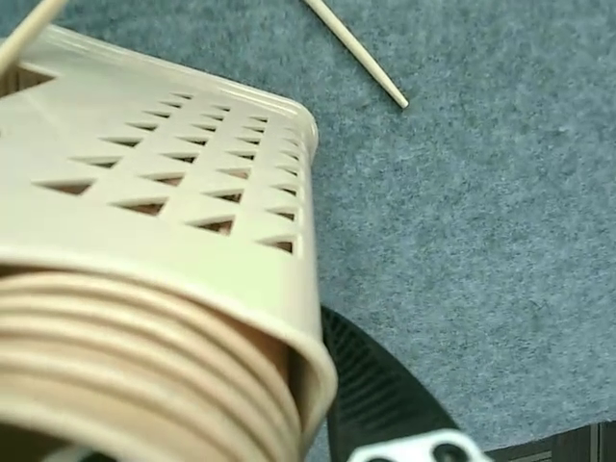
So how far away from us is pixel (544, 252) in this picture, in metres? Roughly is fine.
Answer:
0.26
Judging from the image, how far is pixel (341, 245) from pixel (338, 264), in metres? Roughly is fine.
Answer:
0.01
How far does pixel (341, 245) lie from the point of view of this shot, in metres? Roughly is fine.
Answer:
0.25
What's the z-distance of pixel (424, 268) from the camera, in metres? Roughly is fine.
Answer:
0.25
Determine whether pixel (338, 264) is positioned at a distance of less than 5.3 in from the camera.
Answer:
No
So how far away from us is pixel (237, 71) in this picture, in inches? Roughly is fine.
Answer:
8
